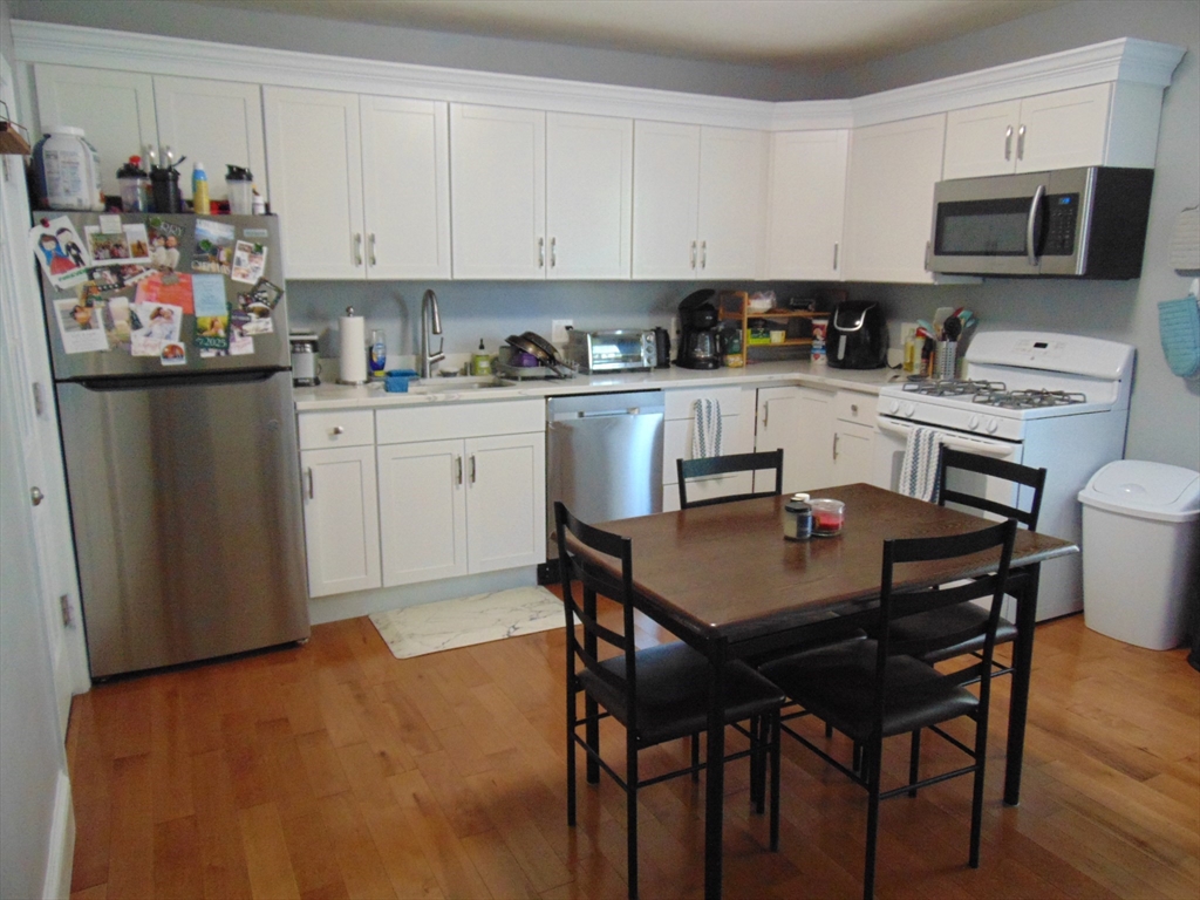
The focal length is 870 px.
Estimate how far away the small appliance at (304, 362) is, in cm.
382.8
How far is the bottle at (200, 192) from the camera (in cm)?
300.8
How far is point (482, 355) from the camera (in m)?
4.205
